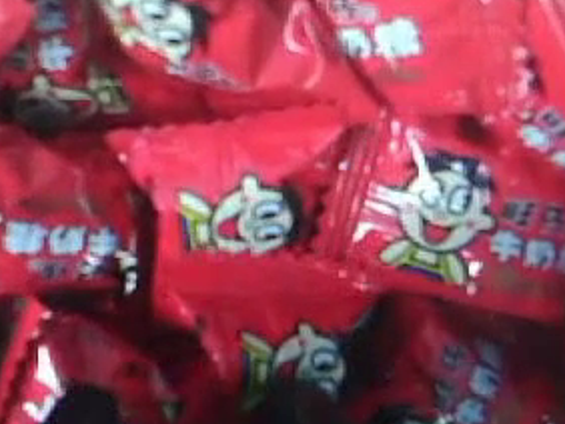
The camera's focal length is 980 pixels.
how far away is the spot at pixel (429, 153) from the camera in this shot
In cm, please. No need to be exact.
13 centimeters
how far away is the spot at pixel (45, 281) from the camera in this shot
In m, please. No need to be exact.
0.12 meters
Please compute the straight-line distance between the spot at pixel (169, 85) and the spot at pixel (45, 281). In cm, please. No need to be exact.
3 centimeters
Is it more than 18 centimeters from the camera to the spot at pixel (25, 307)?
nope
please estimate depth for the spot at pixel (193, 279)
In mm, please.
125 millimeters
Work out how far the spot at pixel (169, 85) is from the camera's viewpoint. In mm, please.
122 millimeters
